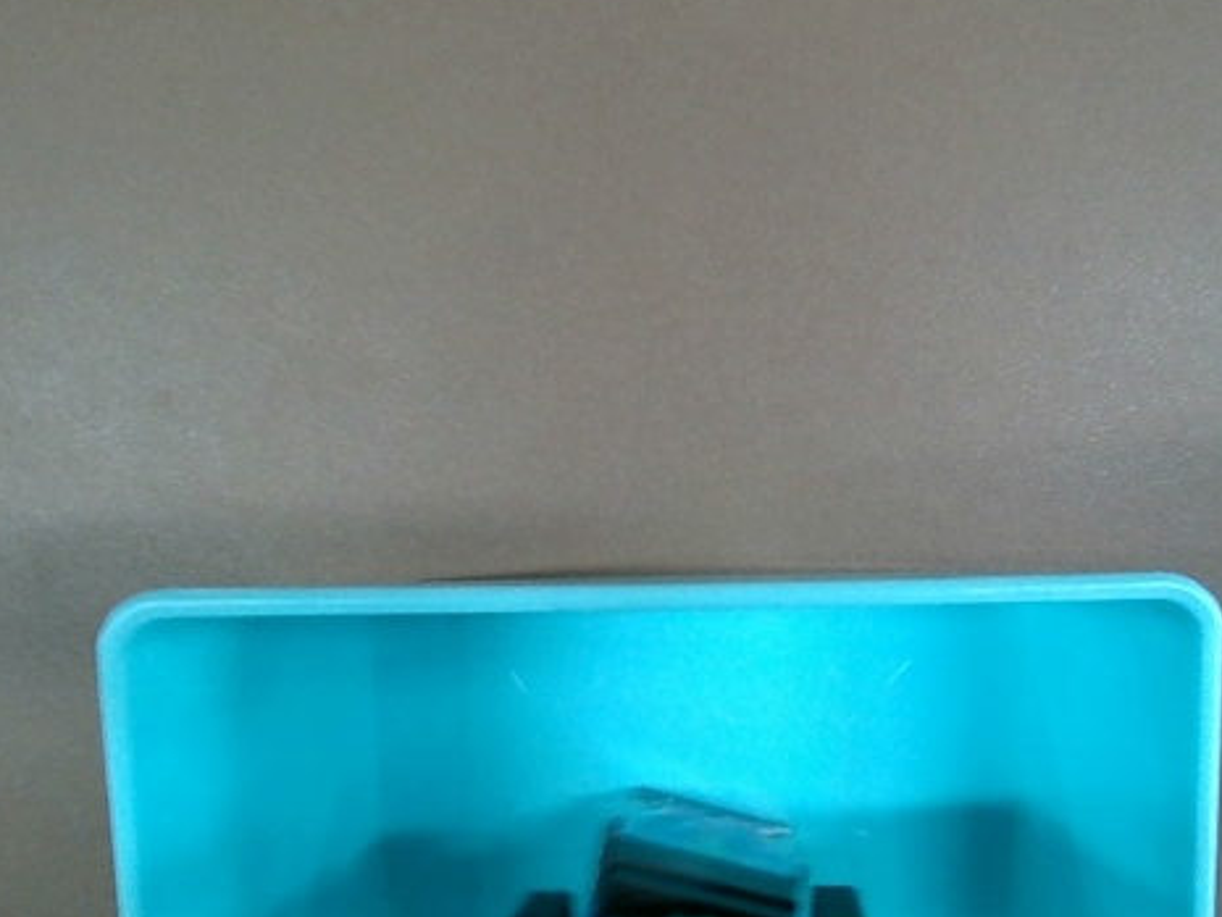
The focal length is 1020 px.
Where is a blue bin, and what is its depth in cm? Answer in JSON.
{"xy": [353, 771], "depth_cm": 19.0}
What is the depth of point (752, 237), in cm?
19.5
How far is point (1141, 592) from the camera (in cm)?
13.3
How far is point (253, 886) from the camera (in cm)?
15.5
